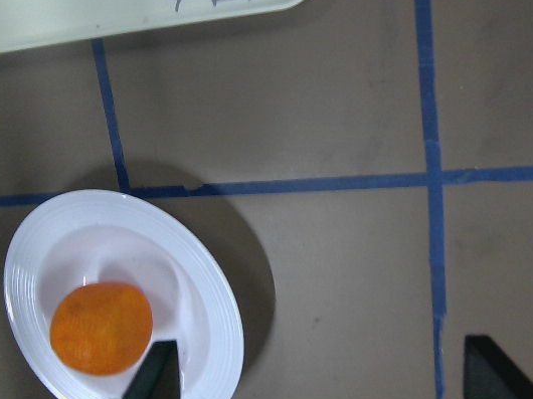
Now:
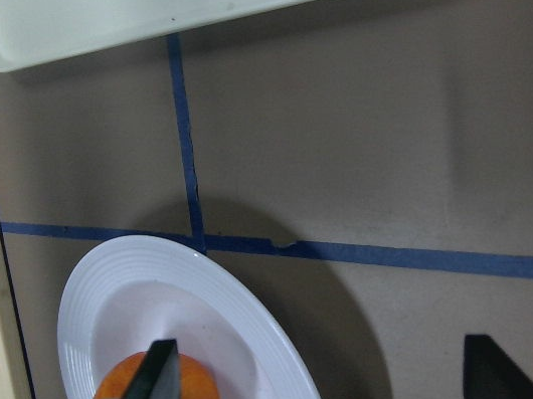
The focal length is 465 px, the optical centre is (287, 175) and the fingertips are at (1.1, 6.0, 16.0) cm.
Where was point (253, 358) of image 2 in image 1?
[175, 273]
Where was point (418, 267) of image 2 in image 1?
[285, 191]
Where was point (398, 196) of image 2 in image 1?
[269, 147]
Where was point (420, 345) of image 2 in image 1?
[288, 242]
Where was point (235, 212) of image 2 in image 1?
[155, 168]
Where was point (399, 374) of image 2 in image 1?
[277, 264]
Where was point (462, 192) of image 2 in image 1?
[306, 141]
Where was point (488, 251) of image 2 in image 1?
[323, 176]
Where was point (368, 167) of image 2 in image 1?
[249, 130]
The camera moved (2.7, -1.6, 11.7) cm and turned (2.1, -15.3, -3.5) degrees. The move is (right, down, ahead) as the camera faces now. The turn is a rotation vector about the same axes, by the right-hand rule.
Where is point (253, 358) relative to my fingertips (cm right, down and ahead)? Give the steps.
Match in image 1: (175, 273)
Lens distortion: small
With the camera's turn undone = (175, 273) rotated by (-2.1, 15.3, 3.5) degrees = (295, 285)
Parallax in y = 285 - 358 = -73 px
Pixels from centre = 285 - 175 = 110 px
Depth = (focal length * move down - pixels from centre * move ahead) / parallax = (465 * (-1.6) - 110 * 11.7) / (-73) = (-744 - 1287) / (-73) = -2031 / (-73) = 27.8 cm
Right of the camera = (x - centre x) * depth / focal length = (253 - 287) * 27.8 / 465 = -2.0 cm
Down from the camera = (y - centre y) * depth / focal length = (358 - 175) * 27.8 / 465 = 10.9 cm
From the fingertips = (right, down, depth) - fingertips = (-2.0, 10.9, 27.8) - (1.1, 6.0, 16.0) = (-3.1, 4.9, 11.8) cm
Would closing now pinch that exact spot? no
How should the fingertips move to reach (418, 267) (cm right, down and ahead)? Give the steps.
Match in image 1: (285, 191)
Lens distortion: small
With the camera's turn undone = (285, 191) rotated by (-2.1, 15.3, 3.5) degrees = (411, 213)
Parallax in y = 213 - 267 = -54 px
Pixels from centre = 213 - 175 = 38 px
Depth = (focal length * move down - pixels from centre * move ahead) / parallax = (465 * (-1.6) - 38 * 11.7) / (-54) = (-744 - 444.6) / (-54) = -1188.6 / (-54) = 22.0 cm
Right of the camera = (x - centre x) * depth / focal length = (418 - 287) * 22.0 / 465 = 6.2 cm
Down from the camera = (y - centre y) * depth / focal length = (267 - 175) * 22.0 / 465 = 4.4 cm
From the fingertips = (right, down, depth) - fingertips = (6.2, 4.4, 22.0) - (1.1, 6.0, 16.0) = (5.1, -1.6, 6.0) cm
Would closing now pinch that exact spot? no
